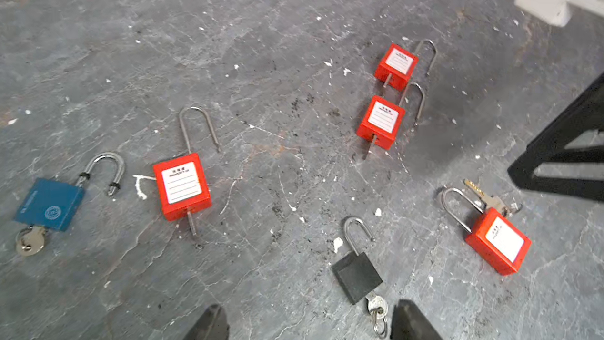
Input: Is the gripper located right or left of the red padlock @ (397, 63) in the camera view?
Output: Left
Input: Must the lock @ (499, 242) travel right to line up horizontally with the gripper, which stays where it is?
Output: No
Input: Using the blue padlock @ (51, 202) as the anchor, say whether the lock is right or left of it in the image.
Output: Right
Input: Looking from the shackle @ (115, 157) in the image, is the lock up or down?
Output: Down
